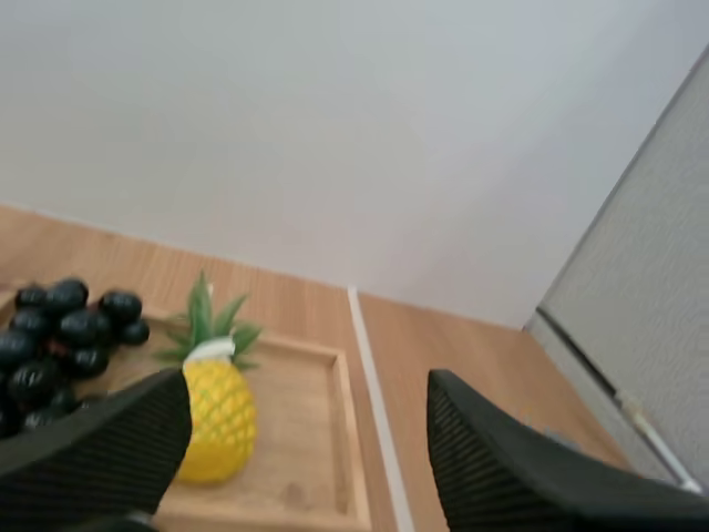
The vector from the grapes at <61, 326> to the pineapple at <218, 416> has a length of 11.0 centimeters.
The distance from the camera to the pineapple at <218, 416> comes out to 23.0 centimeters.
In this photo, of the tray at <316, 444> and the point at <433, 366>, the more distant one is the point at <433, 366>.
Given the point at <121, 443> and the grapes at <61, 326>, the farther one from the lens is the grapes at <61, 326>.
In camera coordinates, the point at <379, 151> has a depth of 45.9 centimeters.
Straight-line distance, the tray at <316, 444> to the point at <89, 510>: 24.6 centimeters.
